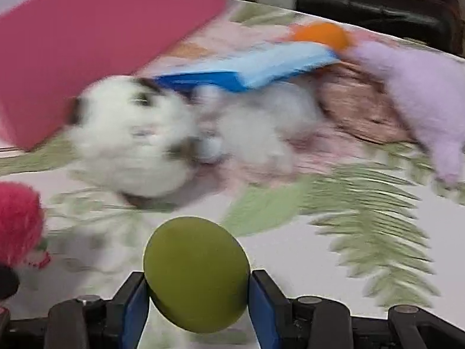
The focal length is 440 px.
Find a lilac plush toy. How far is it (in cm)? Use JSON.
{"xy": [431, 90], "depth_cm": 24.5}
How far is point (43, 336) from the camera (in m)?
0.088
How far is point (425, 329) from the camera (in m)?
0.080
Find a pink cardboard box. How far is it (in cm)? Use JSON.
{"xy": [93, 0], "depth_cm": 31.3}
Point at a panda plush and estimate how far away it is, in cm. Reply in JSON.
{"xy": [132, 131], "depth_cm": 22.7}
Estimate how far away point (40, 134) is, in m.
0.326
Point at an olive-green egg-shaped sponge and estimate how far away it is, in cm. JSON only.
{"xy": [194, 264], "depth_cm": 13.5}
